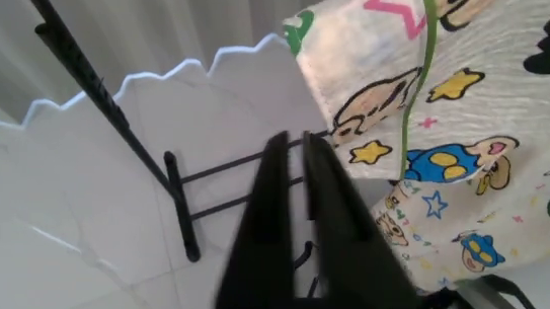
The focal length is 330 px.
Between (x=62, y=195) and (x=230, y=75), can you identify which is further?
(x=230, y=75)

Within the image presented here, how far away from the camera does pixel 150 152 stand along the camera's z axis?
1.20m

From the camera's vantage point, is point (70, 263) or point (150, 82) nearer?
point (70, 263)

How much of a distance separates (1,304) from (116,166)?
20.19 inches

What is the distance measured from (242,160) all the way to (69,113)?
0.73 metres

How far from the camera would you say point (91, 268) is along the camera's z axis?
99.5cm

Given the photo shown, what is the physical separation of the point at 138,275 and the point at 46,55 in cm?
81.5

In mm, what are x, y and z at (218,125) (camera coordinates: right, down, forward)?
(-217, -111, 1257)

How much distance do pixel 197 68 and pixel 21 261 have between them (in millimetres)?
928

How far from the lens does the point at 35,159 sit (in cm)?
118.0

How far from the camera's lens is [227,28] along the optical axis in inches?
52.67

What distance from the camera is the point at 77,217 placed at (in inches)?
42.32

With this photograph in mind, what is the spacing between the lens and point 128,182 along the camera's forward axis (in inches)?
44.80

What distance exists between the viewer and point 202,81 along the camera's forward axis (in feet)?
4.48

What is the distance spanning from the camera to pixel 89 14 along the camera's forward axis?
3.506 ft

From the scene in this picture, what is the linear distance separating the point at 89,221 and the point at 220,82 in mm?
710

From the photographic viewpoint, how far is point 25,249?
102.2 cm

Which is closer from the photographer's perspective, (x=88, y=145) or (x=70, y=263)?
(x=70, y=263)

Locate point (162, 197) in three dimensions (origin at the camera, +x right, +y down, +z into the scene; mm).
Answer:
(-382, 146, 1112)

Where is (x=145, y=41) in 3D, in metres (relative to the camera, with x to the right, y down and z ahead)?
(-0.498, -0.435, 1.241)

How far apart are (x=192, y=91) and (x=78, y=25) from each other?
45.4 centimetres
